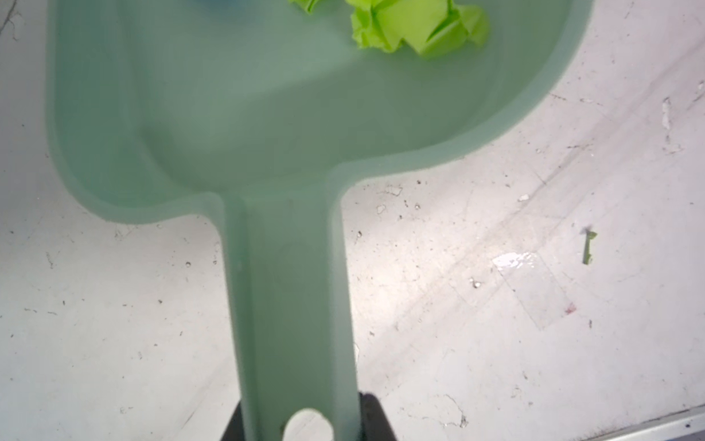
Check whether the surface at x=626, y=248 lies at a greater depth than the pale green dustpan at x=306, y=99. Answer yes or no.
Yes.

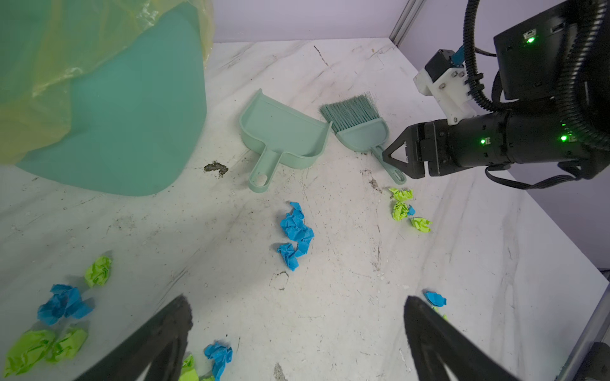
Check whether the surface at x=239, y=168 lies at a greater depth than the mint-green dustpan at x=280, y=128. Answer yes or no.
No.

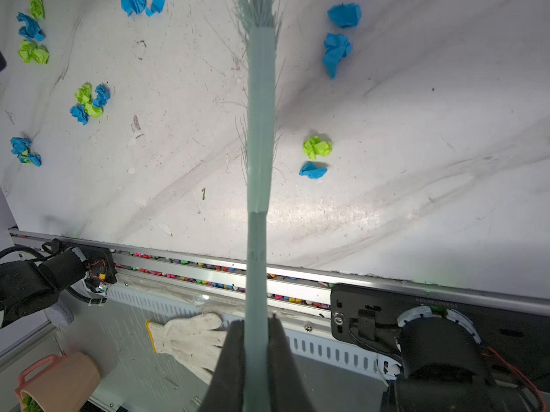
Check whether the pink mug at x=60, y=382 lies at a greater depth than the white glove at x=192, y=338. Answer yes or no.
Yes.

